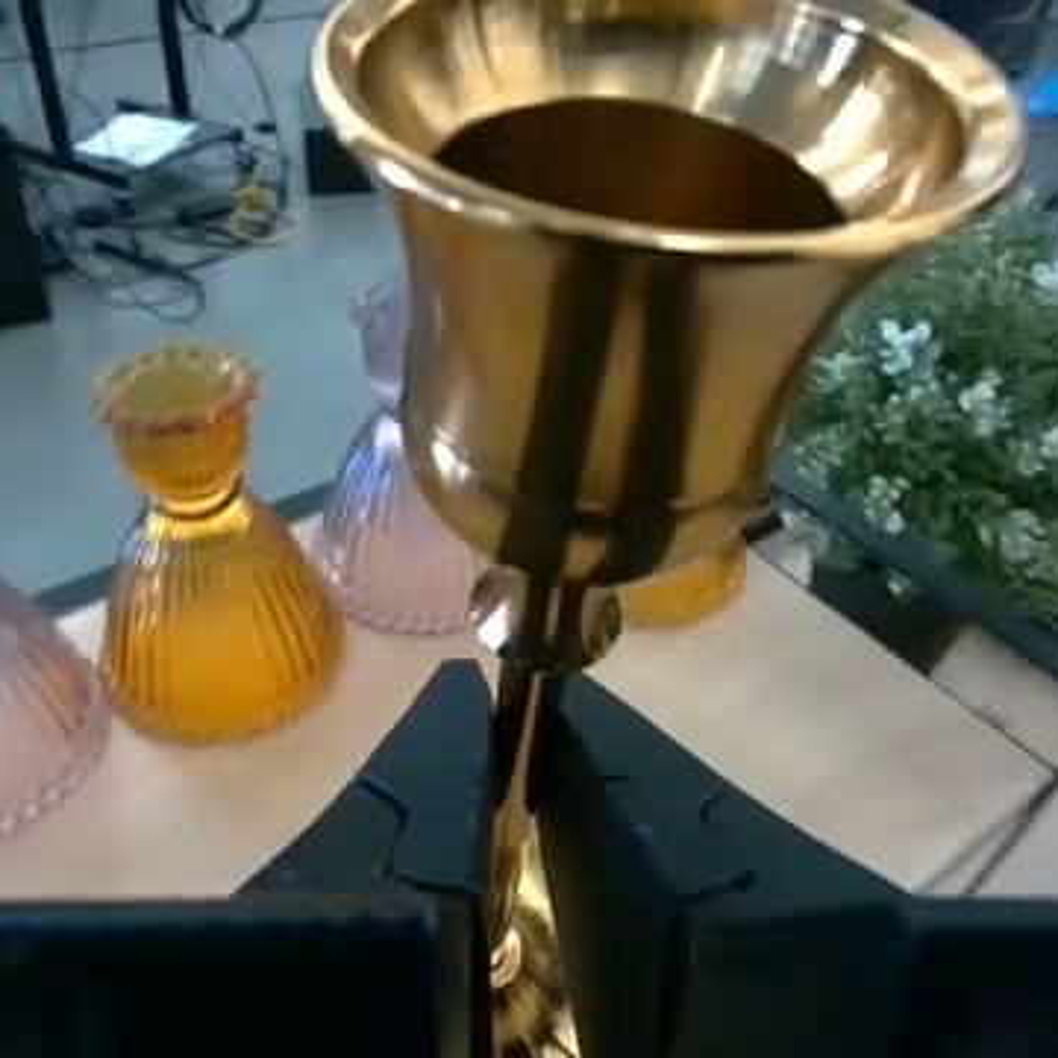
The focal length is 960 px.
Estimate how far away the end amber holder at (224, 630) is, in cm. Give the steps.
True span ≈ 9.9 cm
Edges: (215, 347), (223, 738)
Apparent span = √((223 − 215)² + (738 − 347)²) = 391 px
Depth = focal length × true span ÷ apparent span = 960 × 9.9 ÷ 391 = 24.3 cm
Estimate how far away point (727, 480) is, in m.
0.074
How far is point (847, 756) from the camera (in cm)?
25.1
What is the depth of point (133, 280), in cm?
260.7
